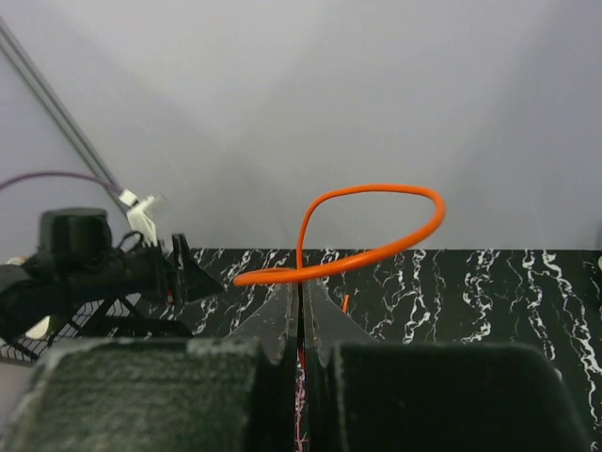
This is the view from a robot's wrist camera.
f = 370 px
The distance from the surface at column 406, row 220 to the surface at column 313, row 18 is eighteen inches.
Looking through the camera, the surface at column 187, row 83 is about twenty-eight inches away.
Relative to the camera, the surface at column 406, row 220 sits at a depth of thirty-two inches.
